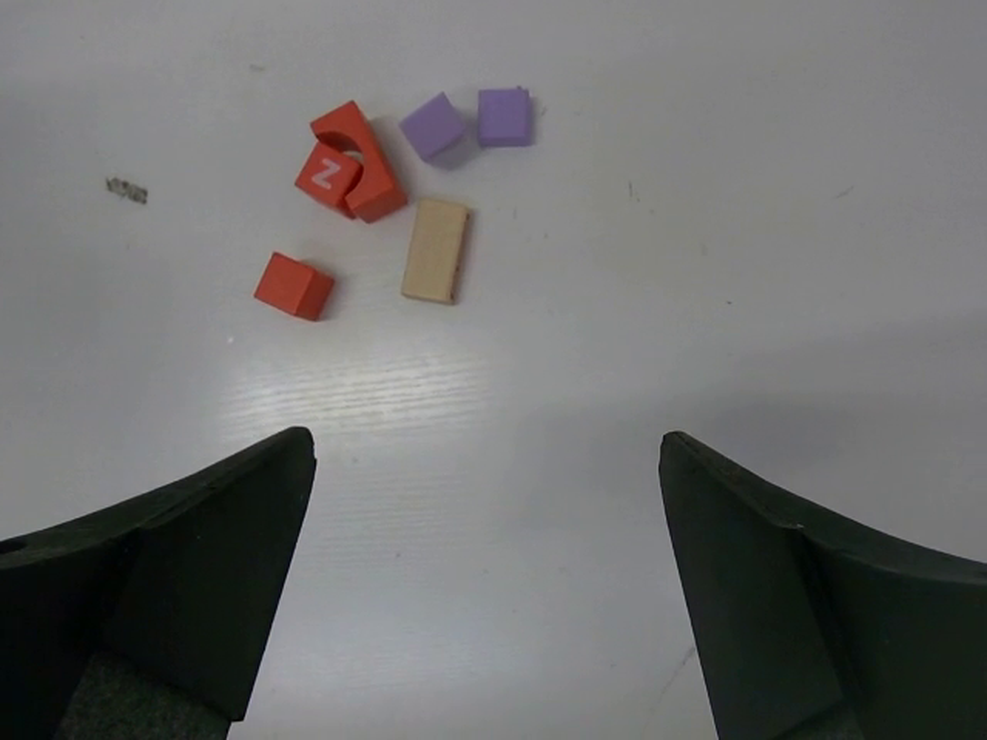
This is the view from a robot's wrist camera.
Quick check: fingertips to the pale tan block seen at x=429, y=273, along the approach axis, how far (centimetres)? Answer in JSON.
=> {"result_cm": 18.8}
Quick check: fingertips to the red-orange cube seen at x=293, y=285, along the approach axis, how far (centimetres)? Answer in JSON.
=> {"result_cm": 17.6}
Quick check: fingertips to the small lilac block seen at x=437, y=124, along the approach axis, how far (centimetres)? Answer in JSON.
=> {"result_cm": 23.3}
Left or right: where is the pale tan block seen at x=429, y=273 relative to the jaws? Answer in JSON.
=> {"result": "left"}
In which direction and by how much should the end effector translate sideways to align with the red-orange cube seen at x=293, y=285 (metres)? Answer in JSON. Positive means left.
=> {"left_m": 0.118}
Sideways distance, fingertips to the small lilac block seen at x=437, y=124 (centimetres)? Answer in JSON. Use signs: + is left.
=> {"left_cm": 3.4}
